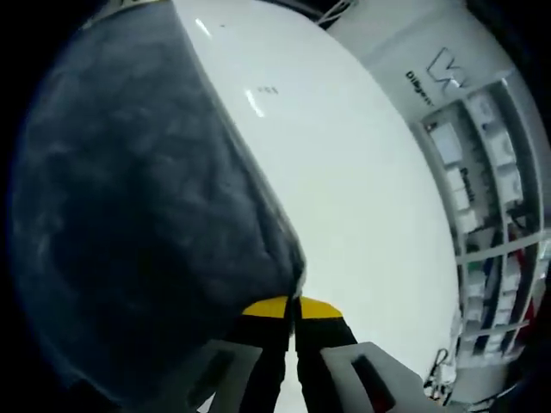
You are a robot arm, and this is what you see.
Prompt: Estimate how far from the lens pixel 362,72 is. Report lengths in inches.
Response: 16.9 in

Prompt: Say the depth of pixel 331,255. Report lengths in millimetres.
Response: 145 mm

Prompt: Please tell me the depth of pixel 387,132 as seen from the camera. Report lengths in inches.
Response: 12.3 in

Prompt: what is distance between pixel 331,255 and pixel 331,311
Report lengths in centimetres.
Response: 6.1 cm

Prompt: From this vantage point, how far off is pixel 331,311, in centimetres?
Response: 8.9 cm

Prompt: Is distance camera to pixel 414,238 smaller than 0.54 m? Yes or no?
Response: yes

